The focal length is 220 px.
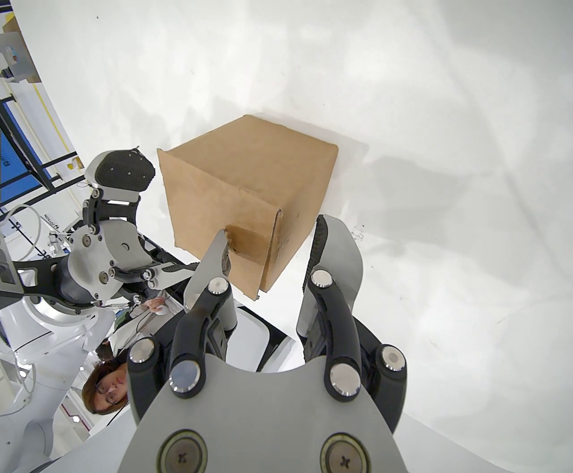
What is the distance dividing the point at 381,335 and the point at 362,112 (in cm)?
23.3

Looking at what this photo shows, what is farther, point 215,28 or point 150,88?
point 150,88

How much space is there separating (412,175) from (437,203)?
0.076 ft

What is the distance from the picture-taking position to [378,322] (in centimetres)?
22.7

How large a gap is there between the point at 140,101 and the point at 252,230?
23.0 cm

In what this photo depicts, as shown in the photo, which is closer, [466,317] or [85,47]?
[466,317]

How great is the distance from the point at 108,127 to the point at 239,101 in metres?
0.267

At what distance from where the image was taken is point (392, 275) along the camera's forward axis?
17.9 cm

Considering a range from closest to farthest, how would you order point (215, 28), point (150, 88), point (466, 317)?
point (215, 28)
point (466, 317)
point (150, 88)

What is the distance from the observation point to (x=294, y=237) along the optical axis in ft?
0.458

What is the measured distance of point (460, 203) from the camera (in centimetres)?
11.9

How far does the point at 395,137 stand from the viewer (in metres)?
0.119

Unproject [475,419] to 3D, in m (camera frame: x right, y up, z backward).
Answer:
(0.247, -0.241, -0.231)

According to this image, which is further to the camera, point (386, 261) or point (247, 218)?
point (386, 261)

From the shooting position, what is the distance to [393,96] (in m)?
0.109

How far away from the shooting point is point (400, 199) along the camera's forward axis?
0.454ft

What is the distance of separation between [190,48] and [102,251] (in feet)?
0.606

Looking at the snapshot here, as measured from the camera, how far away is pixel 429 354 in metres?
0.209

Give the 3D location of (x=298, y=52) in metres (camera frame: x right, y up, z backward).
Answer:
(0.012, 0.102, -0.121)

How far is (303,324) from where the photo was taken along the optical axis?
89mm

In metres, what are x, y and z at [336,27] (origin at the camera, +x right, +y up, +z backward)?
(0.030, 0.102, -0.104)

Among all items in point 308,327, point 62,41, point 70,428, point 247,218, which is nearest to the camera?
point 308,327

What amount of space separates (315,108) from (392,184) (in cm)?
7.0
